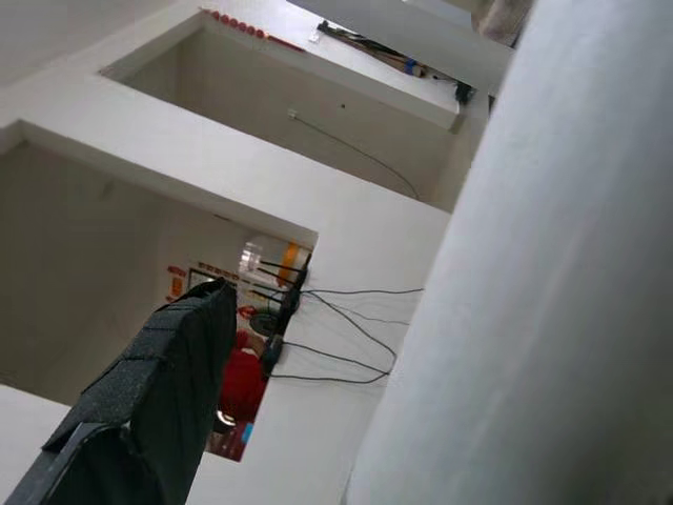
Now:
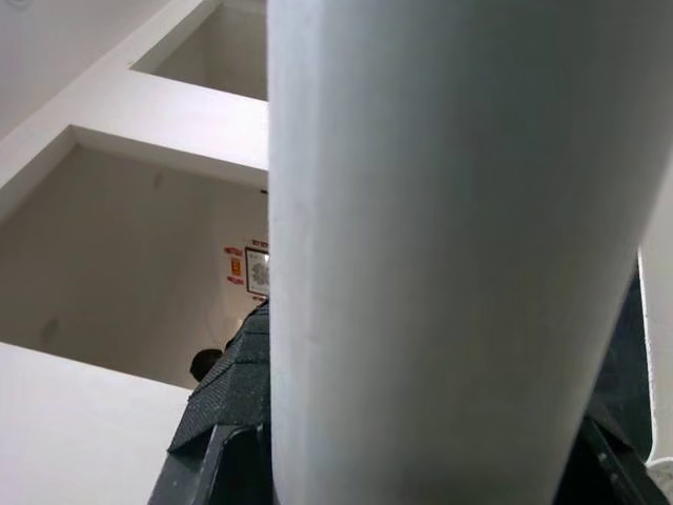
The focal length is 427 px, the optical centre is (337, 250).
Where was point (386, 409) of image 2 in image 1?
out of view
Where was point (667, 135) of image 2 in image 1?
out of view
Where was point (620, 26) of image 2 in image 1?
out of view
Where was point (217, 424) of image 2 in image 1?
on the gripper
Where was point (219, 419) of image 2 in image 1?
on the gripper
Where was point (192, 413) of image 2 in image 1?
on the gripper
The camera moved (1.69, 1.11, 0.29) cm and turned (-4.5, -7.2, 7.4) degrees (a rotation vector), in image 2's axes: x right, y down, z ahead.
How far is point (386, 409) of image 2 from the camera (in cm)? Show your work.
Match in image 1: out of view, so can't triangulate
Estimated depth ≈ 5.4 cm
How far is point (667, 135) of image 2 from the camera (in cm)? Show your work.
Match in image 1: out of view, so can't triangulate
Estimated depth ≈ 4.4 cm
